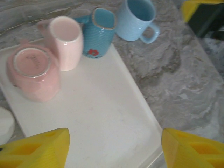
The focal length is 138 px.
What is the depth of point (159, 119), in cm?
38.5
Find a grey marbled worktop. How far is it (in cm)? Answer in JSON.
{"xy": [182, 77], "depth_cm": 46.2}
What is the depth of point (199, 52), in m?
0.54
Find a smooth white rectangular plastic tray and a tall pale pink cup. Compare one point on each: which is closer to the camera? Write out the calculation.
Smooth white rectangular plastic tray: pixel (105, 119), depth ≈ 32.6 cm
Tall pale pink cup: pixel (66, 42), depth ≈ 23.3 cm
Comparison: 23.3 < 32.6
Answer: tall pale pink cup
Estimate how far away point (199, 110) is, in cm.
45.2
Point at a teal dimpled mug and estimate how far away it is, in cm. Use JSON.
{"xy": [99, 33], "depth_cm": 27.5}
